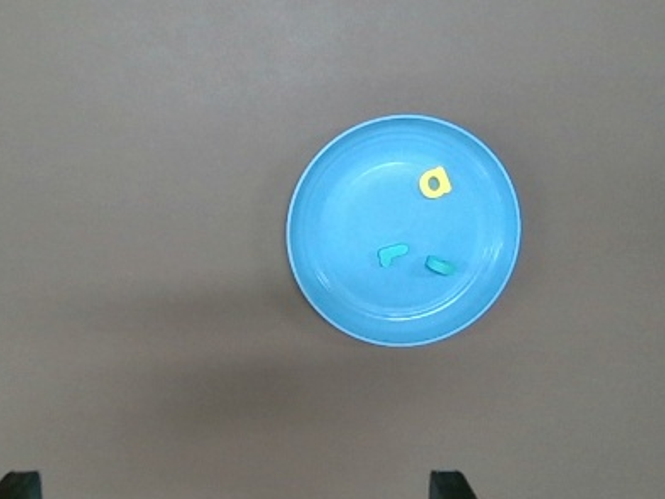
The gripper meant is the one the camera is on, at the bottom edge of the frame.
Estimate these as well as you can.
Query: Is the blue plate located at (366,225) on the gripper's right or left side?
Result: Right
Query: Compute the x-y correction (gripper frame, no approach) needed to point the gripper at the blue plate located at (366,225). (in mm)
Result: Right by 85 mm; up by 37 mm
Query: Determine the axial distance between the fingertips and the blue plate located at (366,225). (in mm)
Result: Approximately 408 mm
